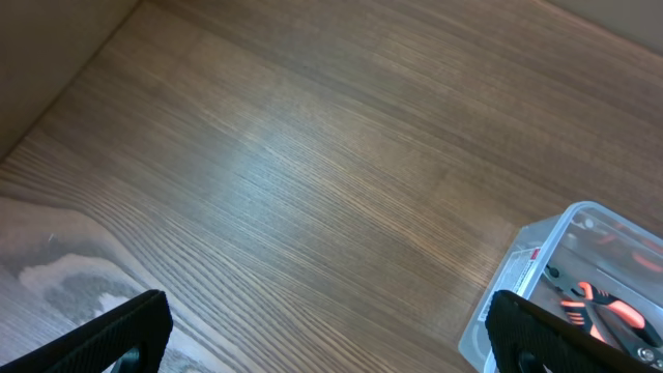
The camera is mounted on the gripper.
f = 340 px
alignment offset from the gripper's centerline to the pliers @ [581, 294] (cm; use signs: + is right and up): (27.1, -19.1)
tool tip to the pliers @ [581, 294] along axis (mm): 202
